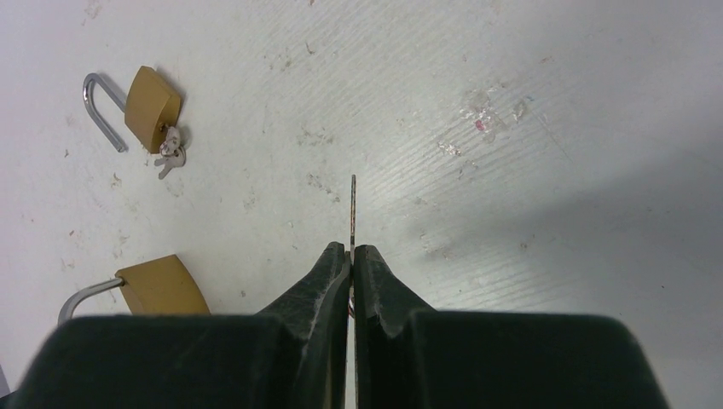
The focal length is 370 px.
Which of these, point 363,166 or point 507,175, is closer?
point 507,175

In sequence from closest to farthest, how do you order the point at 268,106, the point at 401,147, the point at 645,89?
1. the point at 645,89
2. the point at 401,147
3. the point at 268,106

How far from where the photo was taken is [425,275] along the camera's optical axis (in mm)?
220

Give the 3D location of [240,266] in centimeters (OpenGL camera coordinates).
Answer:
(-9.5, -5.0, -29.6)

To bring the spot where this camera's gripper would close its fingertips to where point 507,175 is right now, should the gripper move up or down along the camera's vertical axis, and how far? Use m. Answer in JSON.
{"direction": "up", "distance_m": 0.033}

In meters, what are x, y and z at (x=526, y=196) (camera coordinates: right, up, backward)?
(0.085, 0.004, -0.187)

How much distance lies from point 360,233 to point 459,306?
7.4cm

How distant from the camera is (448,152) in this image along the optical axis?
0.663ft

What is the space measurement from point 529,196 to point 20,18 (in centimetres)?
55.0

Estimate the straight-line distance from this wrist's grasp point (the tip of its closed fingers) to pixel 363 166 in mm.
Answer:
90

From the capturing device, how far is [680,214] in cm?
15.8

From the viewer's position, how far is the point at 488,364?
0.103 feet

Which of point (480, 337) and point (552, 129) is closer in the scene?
point (480, 337)

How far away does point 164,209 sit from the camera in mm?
333

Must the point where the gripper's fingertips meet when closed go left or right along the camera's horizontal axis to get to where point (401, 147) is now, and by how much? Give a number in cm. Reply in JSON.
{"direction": "right", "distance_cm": 2.8}

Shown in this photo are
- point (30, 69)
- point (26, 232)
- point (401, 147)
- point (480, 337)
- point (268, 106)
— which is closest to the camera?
point (480, 337)

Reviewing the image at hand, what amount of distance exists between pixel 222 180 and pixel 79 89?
0.22m

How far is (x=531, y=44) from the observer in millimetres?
175

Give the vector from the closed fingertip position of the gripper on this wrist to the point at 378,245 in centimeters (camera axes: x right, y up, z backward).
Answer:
(1.6, -0.8, -8.3)

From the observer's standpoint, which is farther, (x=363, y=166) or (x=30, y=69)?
(x=30, y=69)

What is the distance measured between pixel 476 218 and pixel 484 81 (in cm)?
7.1

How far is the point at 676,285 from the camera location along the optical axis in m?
0.16

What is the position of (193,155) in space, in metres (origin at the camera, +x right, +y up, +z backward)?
(-0.136, 0.040, -0.304)

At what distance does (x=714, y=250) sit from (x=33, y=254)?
0.67 meters

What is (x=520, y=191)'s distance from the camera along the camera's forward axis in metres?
0.19

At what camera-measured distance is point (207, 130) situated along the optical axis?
0.955 feet

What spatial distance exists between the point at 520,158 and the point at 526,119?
0.062 ft
